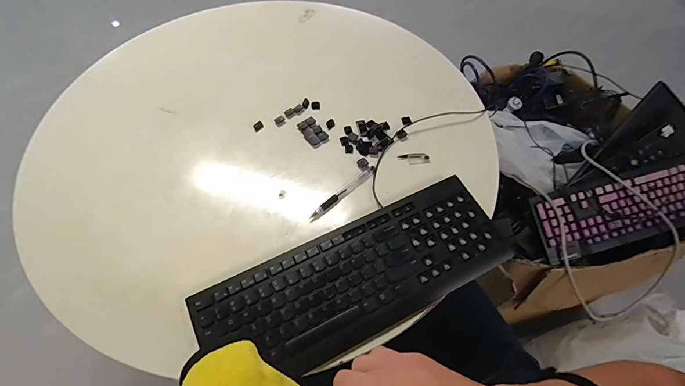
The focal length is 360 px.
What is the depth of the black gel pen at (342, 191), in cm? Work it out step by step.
Edges: (309, 219), (374, 167)
Actual span across the view ≈ 12.8 cm
Span in pixels = √((374 − 309)² + (219 − 167)²) = 83 px
Depth = focal length × actual span ÷ span in pixels = 360 × 12.8 ÷ 83 = 55.5 cm
